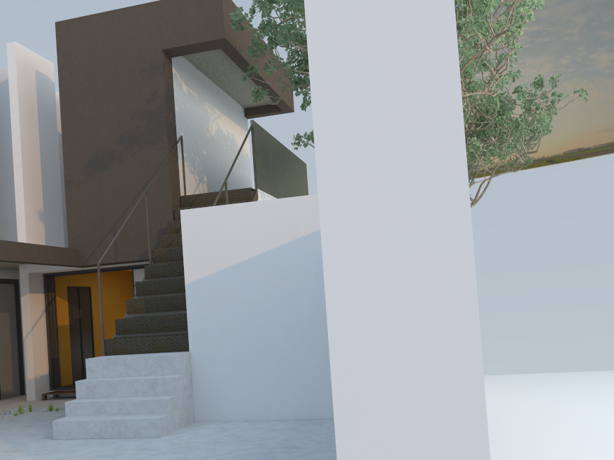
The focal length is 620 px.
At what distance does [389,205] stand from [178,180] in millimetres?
7676

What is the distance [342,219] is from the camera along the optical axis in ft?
6.71

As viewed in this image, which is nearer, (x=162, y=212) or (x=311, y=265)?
(x=311, y=265)

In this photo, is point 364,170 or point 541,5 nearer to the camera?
point 364,170

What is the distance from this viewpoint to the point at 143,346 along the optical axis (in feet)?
22.2

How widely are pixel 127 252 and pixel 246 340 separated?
357cm

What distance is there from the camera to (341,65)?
6.89 feet

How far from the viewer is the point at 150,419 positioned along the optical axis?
566cm

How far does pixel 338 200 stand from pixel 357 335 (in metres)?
0.45

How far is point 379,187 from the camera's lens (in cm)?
202

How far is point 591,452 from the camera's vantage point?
6779 millimetres

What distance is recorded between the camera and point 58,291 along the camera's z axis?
1054 centimetres

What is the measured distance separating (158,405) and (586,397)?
7.72 m

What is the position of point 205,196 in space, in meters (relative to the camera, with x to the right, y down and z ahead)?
(-1.50, -0.49, 9.18)

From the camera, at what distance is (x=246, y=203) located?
21.1 ft

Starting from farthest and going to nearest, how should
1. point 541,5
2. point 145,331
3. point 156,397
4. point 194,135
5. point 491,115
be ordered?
point 491,115 → point 194,135 → point 541,5 → point 145,331 → point 156,397

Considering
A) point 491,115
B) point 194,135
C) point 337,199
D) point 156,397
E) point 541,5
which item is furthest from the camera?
point 491,115

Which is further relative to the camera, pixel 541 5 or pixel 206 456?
pixel 541 5

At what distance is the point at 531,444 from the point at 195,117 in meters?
6.99

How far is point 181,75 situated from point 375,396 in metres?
8.72

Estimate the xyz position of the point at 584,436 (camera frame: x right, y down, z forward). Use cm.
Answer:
(350, 260, 755)

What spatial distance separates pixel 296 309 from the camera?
6.19 meters

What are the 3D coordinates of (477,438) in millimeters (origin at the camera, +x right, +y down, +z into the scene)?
(532, 647, 1864)
